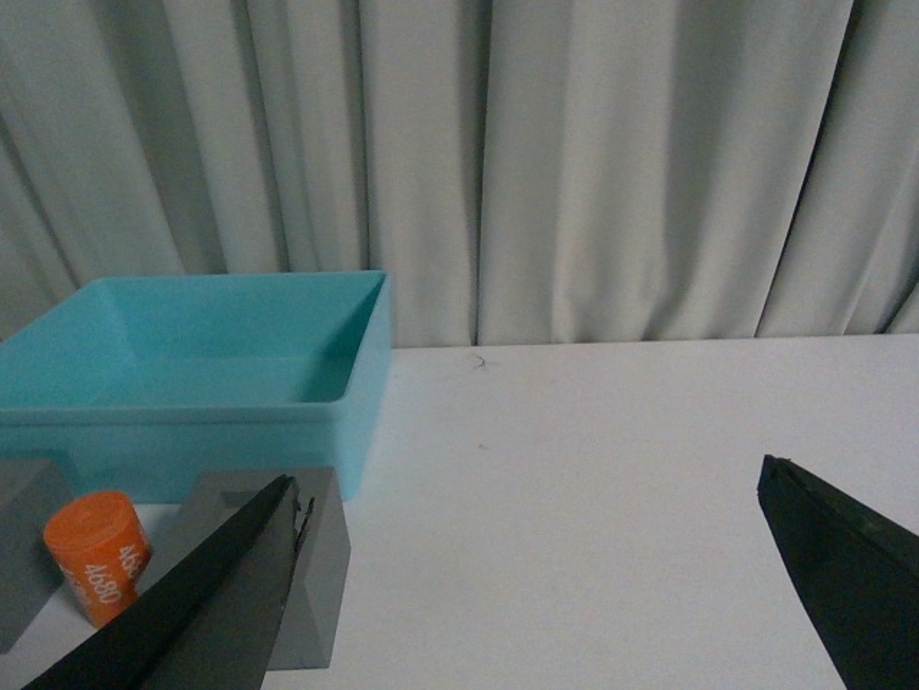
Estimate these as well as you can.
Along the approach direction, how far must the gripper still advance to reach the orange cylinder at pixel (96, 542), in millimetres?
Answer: I'd say 156 mm.
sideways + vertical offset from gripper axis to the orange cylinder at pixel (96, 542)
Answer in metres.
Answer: The gripper should go 0.222 m left and 0.195 m down.
